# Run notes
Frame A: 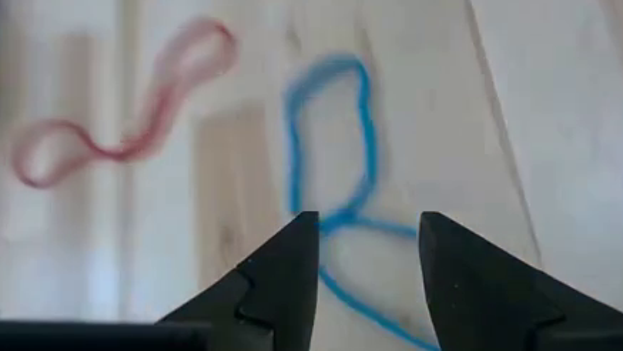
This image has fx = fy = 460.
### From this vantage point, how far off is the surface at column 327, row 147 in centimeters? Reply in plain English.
It's roughly 19.1 cm from the lens.

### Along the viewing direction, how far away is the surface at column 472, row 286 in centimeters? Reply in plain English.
Depth: 7.6 cm.

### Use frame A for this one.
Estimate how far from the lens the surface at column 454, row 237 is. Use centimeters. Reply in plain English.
8.8 cm from the camera.

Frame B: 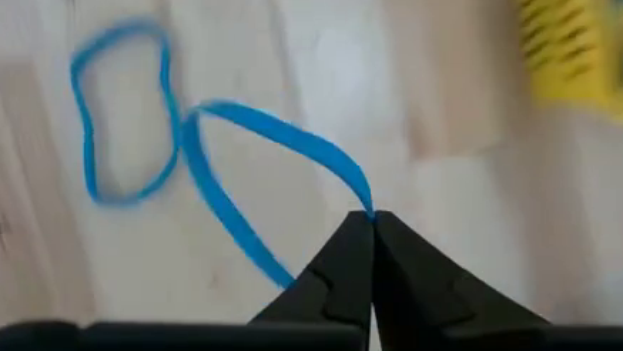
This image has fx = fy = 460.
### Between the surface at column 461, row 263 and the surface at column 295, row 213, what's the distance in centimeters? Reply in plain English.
Close to 8.0 cm.

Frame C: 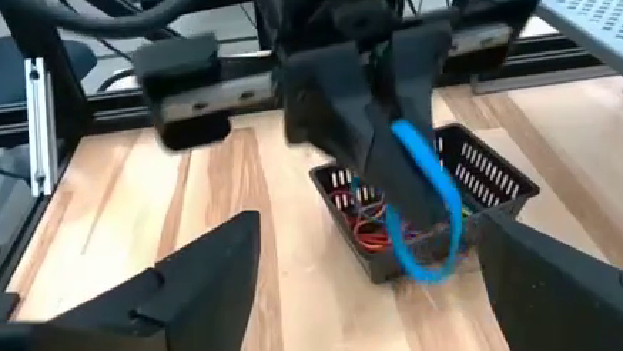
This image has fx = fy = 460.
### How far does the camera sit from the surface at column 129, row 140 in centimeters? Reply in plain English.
I'd say 56.9 cm.

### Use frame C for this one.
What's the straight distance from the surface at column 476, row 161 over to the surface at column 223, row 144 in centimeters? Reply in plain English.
Somewhere around 28.3 cm.

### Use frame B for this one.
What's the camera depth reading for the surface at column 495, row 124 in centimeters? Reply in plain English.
About 20.9 cm.

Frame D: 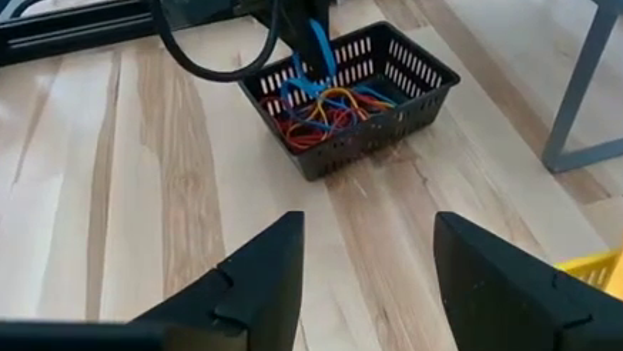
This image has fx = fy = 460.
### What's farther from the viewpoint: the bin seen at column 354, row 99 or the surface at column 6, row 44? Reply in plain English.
The surface at column 6, row 44, it's more distant.

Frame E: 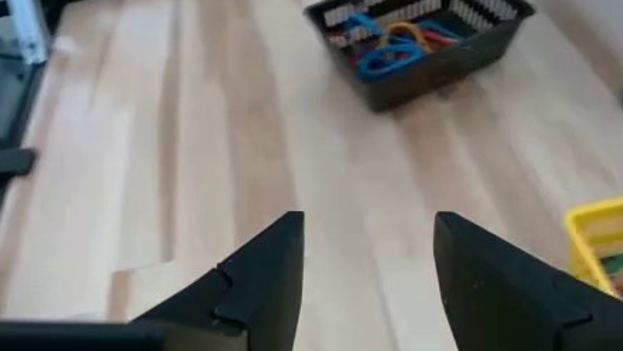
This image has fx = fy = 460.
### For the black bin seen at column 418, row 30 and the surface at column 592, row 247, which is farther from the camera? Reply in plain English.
the black bin seen at column 418, row 30

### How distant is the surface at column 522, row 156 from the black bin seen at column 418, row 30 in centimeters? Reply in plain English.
It comes to 15.6 cm.

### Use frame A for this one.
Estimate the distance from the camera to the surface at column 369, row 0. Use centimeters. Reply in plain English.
19.7 cm, roughly.

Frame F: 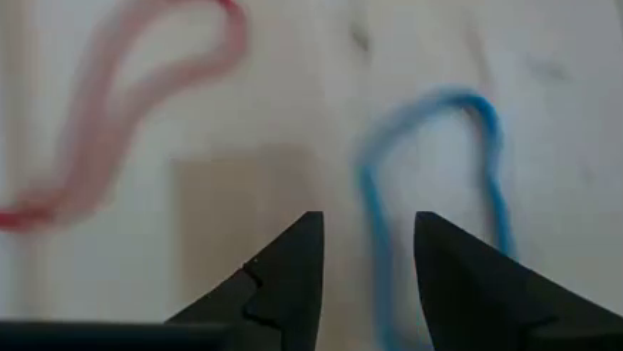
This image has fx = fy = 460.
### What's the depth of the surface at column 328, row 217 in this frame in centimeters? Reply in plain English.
Roughly 12.3 cm from the viewpoint.

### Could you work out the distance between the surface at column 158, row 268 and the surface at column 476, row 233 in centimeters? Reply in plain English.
Looks like 8.4 cm.

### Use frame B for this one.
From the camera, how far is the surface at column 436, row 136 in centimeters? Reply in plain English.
I'd estimate 20.4 cm.

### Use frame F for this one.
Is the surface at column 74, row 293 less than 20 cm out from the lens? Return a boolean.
True

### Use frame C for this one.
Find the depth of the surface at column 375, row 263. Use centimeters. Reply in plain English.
The depth is 34.6 cm.

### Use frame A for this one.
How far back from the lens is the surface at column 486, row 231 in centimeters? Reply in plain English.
Depth: 16.2 cm.

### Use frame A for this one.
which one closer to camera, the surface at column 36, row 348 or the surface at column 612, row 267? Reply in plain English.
It's the surface at column 36, row 348.

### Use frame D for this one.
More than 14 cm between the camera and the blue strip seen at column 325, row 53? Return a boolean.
True

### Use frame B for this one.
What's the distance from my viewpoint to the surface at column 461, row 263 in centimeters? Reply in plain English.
21.0 cm, roughly.

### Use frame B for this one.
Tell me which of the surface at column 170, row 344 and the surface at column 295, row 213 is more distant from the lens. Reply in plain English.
The surface at column 295, row 213, it's more distant.

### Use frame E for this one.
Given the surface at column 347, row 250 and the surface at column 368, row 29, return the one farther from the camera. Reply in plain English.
I'd go with the surface at column 368, row 29.

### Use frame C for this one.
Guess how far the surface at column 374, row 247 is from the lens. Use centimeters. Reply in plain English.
Depth: 38.2 cm.

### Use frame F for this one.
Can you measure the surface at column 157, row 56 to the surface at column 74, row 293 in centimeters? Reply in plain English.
Approximately 6.6 cm.

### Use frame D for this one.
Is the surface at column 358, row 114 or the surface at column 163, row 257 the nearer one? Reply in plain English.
the surface at column 163, row 257

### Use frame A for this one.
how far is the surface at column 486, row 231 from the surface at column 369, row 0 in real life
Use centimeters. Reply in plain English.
Just about 10.9 cm.

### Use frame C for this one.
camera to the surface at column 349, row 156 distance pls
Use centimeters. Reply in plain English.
Around 19.1 cm.

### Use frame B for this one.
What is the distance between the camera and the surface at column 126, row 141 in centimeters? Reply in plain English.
About 18.1 cm.

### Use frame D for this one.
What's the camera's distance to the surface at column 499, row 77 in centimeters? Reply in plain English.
Looks like 44.6 cm.

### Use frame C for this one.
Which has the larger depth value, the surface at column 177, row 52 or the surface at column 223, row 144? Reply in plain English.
The surface at column 223, row 144 is further away.

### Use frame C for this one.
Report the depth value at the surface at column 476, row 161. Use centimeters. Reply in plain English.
It's roughly 41.4 cm from the lens.

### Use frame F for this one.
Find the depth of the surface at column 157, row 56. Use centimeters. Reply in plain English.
12.6 cm or so.

